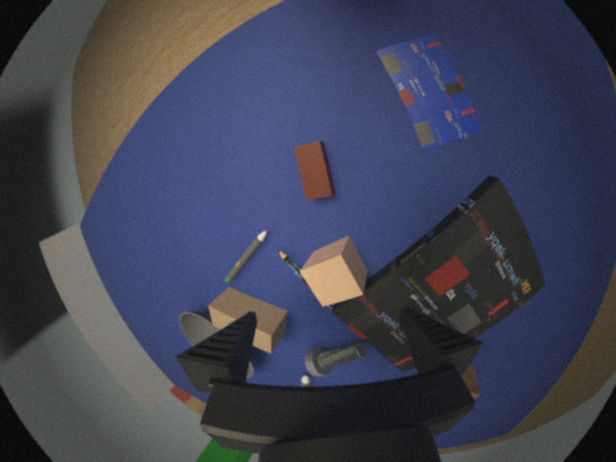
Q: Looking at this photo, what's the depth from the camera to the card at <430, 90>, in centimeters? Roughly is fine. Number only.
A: 12
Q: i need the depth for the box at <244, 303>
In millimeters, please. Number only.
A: 234
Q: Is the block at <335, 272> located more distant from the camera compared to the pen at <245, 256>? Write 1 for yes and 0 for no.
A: 0
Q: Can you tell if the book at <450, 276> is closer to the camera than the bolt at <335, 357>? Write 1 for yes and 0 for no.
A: 1
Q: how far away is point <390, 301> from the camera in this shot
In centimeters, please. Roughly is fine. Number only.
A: 17
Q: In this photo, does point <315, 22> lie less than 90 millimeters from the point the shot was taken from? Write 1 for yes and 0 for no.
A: 0
